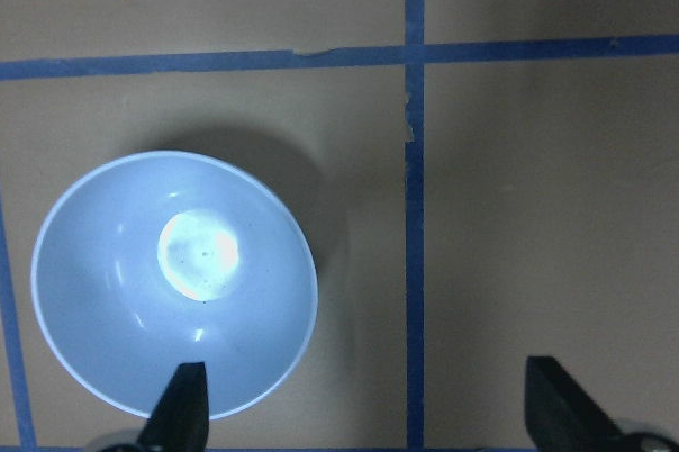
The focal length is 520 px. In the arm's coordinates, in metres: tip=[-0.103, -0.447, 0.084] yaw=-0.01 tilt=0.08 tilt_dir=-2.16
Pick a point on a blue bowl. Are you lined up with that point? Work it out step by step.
Blue bowl: pixel (173, 285)
Where the gripper would land: (356, 245)
Error right in the picture ≈ -0.103 m
Error up in the picture ≈ -0.020 m
Picture right, in the arm's axes = (cos(yaw), sin(yaw)) = (cos(-0.01), sin(-0.01)) = (1.000, -0.010)
Picture up, in the arm's axes = (-sin(yaw), cos(yaw)) = (0.010, 1.000)
Move = error right × picture right + error up × picture up = -0.103 × (1.000, -0.010) + (-0.020) × (0.010, 1.000) = (-0.103, -0.019) m
New position = tip + move = (-0.103, -0.447) + (-0.103, -0.019) = (-0.206, -0.466) m
Distance to move = √((-0.103)² + (-0.019)²) = 0.105 m
Lined up (within 0.02 m)? 0.105 ≥ 0.02, so no
